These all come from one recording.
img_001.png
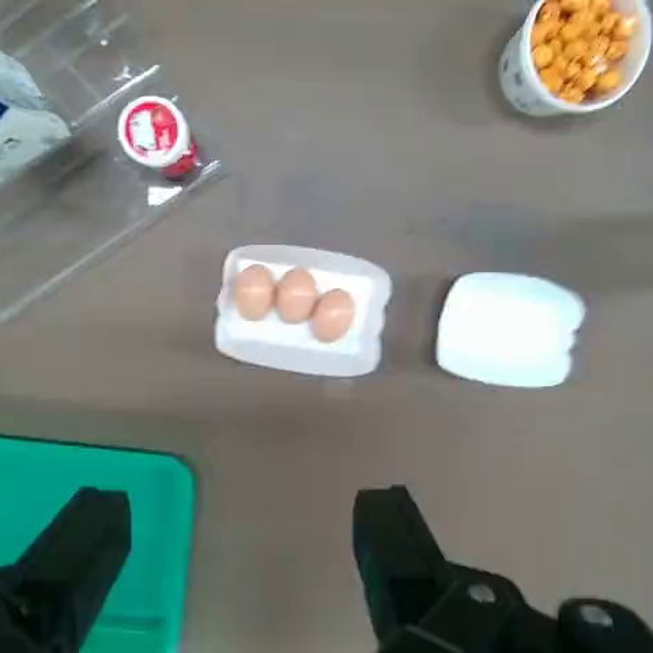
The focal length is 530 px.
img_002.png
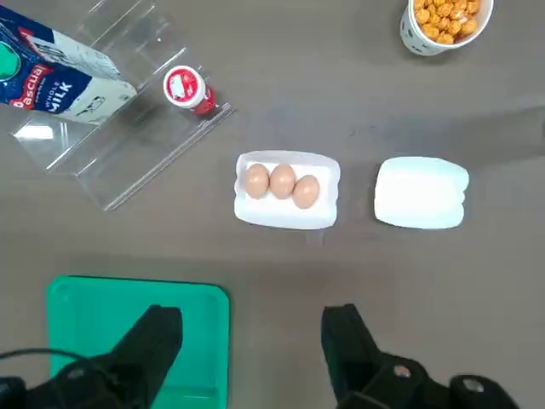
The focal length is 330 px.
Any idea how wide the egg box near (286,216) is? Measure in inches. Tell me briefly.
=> 6.9 in wide.
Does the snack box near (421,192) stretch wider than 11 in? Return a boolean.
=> false
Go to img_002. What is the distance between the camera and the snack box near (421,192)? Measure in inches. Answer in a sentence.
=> Its depth is about 21.4 in.
